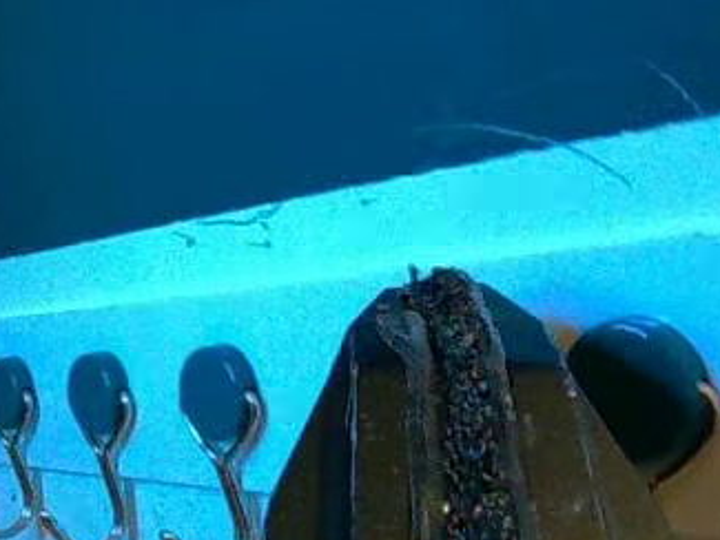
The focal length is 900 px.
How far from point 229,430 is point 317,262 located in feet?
0.117

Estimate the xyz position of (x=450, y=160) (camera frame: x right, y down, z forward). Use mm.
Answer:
(13, -16, 127)

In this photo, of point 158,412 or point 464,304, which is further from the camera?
point 158,412

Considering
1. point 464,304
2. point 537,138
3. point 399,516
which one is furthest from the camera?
point 537,138

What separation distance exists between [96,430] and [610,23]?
130 mm

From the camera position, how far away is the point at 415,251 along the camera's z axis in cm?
13.1

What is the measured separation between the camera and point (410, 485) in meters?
0.075

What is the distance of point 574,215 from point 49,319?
0.416ft

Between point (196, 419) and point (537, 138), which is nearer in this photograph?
point (537, 138)

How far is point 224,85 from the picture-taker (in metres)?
0.158

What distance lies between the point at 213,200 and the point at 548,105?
68 mm

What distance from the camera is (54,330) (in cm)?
19.6

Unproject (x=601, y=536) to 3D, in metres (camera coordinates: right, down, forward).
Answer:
(0.019, 0.021, 0.072)

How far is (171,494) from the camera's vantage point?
170mm

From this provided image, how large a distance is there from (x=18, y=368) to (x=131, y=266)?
0.166 feet

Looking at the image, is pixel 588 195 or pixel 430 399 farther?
pixel 588 195

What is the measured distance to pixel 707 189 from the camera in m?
0.103

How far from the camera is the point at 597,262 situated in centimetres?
11.2

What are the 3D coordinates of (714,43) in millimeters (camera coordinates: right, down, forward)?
(41, -26, 102)

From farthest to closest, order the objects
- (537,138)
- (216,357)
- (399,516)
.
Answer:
(216,357), (537,138), (399,516)

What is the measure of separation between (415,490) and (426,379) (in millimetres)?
13

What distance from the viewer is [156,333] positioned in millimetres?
171

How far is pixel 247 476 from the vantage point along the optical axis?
0.509 ft
